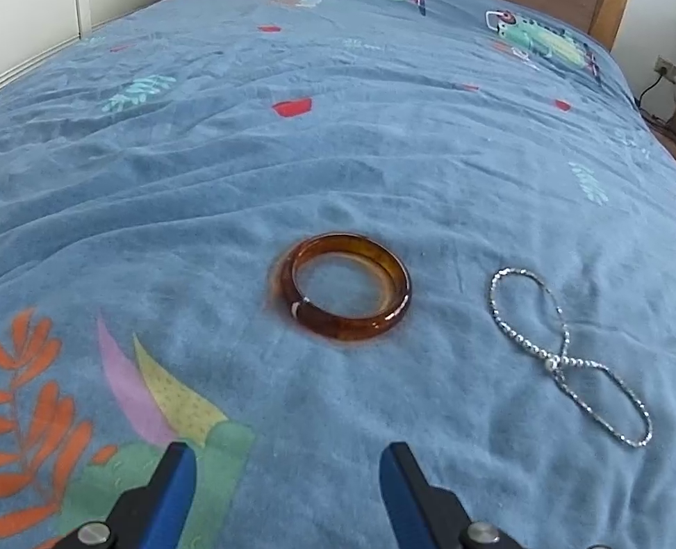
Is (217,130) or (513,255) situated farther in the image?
(217,130)

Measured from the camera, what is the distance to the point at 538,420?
0.689ft

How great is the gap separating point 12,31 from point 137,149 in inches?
37.88

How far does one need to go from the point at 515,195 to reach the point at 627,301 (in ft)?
0.443

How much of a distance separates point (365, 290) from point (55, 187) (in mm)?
257

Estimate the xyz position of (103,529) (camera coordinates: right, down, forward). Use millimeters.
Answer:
(-45, 49, 63)

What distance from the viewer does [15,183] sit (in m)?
0.292

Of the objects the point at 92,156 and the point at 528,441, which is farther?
the point at 92,156

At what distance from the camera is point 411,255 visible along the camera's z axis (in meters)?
0.277

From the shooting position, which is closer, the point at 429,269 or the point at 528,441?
the point at 528,441

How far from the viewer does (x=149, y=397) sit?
0.186 metres

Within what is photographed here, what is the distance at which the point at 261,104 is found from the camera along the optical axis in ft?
1.319

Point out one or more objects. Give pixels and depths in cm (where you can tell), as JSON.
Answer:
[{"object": "silver chain", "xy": [558, 348]}, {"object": "amber bangle", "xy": [341, 286]}, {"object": "bed", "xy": [85, 205], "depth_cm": 26.7}]

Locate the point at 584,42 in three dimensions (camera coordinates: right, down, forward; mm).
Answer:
(824, -794, 1086)

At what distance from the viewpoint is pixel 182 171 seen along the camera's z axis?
30.3 cm

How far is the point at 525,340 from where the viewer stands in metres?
0.243

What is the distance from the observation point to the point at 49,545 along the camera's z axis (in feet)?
0.422

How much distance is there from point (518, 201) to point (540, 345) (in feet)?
0.516
